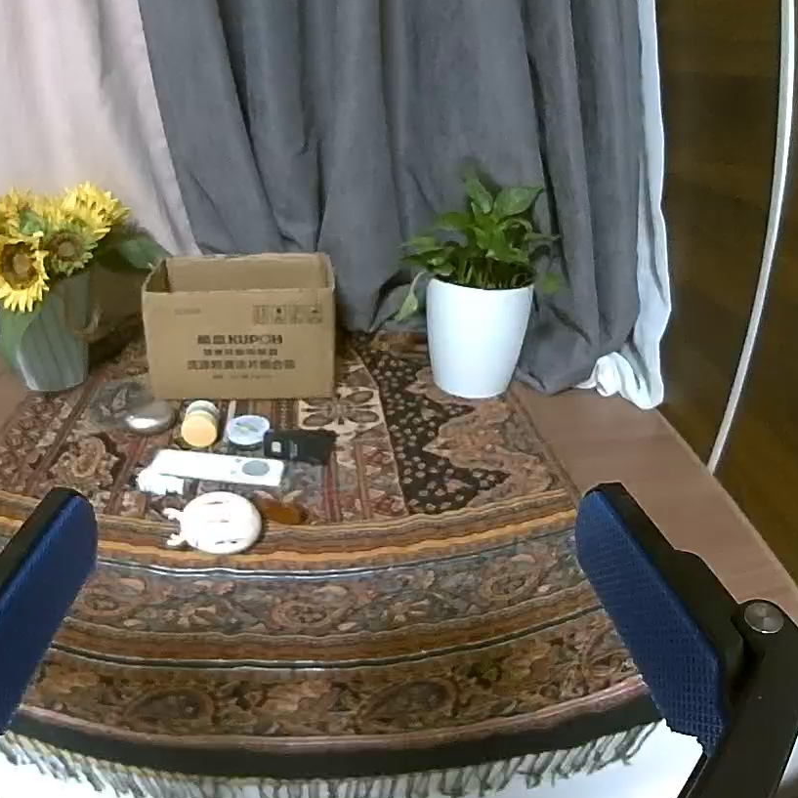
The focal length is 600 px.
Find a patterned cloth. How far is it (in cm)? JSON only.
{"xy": [430, 623], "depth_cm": 42.6}
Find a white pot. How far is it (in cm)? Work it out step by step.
Location: (473, 328)
Edge pixels: (428, 337), (521, 343)
Apparent size = sqrt((521 - 428)^2 + (343 - 337)^2) = 93 px
Real size: about 12.0 cm
Depth = focal length * real size / apparent size = 600 * 12.0 / 93 = 77.4 cm
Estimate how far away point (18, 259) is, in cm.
63.9
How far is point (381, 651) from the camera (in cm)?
39.9
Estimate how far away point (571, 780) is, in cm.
29.2
